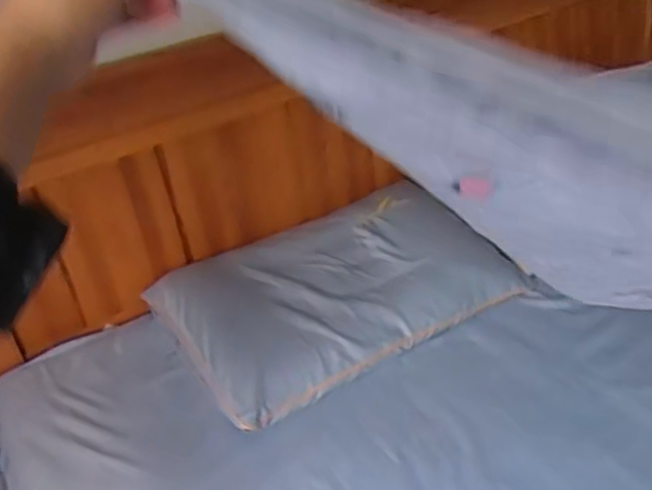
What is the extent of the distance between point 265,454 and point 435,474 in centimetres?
26.2

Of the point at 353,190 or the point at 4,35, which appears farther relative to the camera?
the point at 353,190

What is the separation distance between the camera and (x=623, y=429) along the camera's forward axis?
1.142 metres

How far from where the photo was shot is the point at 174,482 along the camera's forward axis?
3.448ft

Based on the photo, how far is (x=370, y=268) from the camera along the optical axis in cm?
135.6

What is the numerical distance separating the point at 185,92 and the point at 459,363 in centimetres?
68.0

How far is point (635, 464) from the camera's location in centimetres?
109.1

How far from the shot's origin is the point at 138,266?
129.3cm

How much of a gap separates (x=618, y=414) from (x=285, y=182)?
758 millimetres

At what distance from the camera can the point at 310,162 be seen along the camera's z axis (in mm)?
1492

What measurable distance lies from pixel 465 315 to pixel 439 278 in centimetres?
8.4

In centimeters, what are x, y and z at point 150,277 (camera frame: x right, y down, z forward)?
(-32.3, 6.0, 131.3)

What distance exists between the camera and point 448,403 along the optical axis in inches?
46.62

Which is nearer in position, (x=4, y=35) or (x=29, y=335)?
(x=4, y=35)

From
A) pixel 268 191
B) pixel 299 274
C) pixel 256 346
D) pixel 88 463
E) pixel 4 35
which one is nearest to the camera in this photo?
pixel 4 35

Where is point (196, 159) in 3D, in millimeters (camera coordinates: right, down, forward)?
(-240, -158, 1322)

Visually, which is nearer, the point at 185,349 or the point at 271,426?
the point at 271,426

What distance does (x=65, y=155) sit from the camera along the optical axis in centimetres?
114.7

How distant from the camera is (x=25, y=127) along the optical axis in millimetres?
333

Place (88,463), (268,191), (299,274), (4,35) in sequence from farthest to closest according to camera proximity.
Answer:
(268,191)
(299,274)
(88,463)
(4,35)

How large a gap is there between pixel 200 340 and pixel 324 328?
21.5cm

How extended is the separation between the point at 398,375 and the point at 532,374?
0.235 metres

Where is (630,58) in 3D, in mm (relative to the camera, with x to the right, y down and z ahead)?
(785, -481, 1834)
